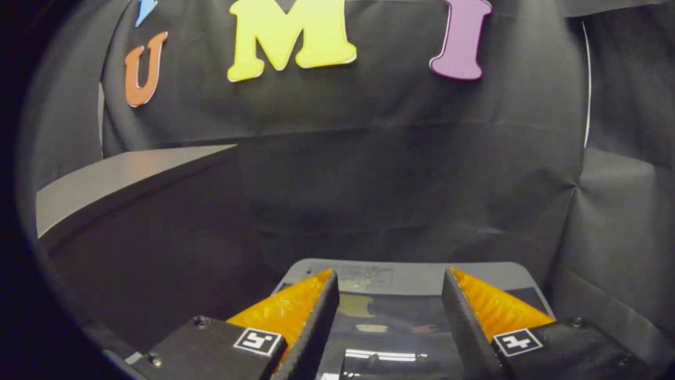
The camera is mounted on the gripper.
Query: i need the depth for the point at (483, 43)
Tell me briefly.
Result: Looking through the camera, the point at (483, 43) is about 0.37 m away.
Query: what is distance of the point at (297, 116) to the camera
Tell me briefly.
Result: The camera is separated from the point at (297, 116) by 0.51 m.
Query: Could you estimate how far the point at (578, 288) is from the camera? Tell me briefly.
Result: The camera is separated from the point at (578, 288) by 0.36 m.
Query: Find the distance between the point at (516, 45) and the camera. Tell me briefly.
Result: The point at (516, 45) is at a depth of 0.34 m.
Query: The point at (516, 45) and the point at (461, 131): distance? Tell me briefly.
Result: distance from the point at (516, 45) to the point at (461, 131) is roughly 0.27 m
Query: depth from camera for the point at (447, 38)
Tell me briefly.
Result: From the viewpoint of this photo, the point at (447, 38) is 0.38 m away.
Query: Depth to the point at (393, 109), please. Tell me briefly.
Result: From where the picture was taken, the point at (393, 109) is about 0.47 m away.
